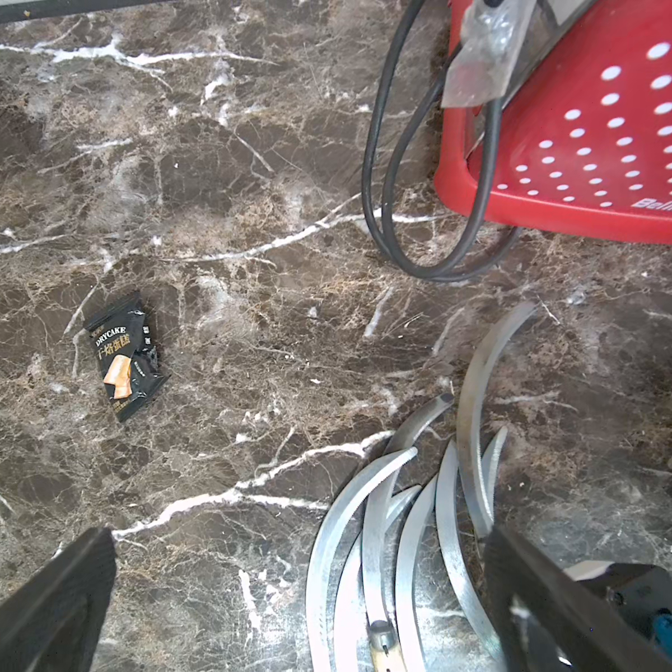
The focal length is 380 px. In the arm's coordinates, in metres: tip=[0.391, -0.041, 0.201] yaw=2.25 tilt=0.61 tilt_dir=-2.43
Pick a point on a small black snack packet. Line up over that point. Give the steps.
Small black snack packet: pixel (120, 330)
Where the gripper would land: (308, 445)
Error right in the picture ≈ -0.137 m
Error up in the picture ≈ 0.081 m
Picture right, in the arm's axes = (cos(yaw), sin(yaw)) = (cos(2.25), sin(2.25)) = (-0.628, 0.778)
Picture up, in the arm's axes = (-sin(yaw), cos(yaw)) = (-0.778, -0.628)
Move = error right × picture right + error up × picture up = -0.137 × (-0.628, 0.778) + 0.081 × (-0.778, -0.628) = (0.023, -0.157) m
Target = tip + move = (0.391, -0.041) + (0.023, -0.157) = (0.414, -0.198) m
Distance to move = √(0.023² + (-0.157)²) = 0.159 m
Lined up before the move (within 0.02 m)? 0.159 ≥ 0.02, so no
